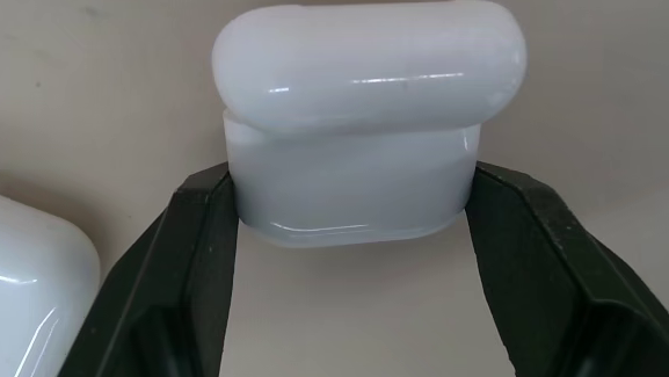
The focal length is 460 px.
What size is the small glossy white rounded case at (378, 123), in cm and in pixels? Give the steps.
Real span ≈ 4.5 cm
Edges: (225, 128), (486, 120)
Span in pixels = √((486 − 225)² + (128 − 120)²) = 261 px
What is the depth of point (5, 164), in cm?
10.1
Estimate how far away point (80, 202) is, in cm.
10.4
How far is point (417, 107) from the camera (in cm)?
7.1
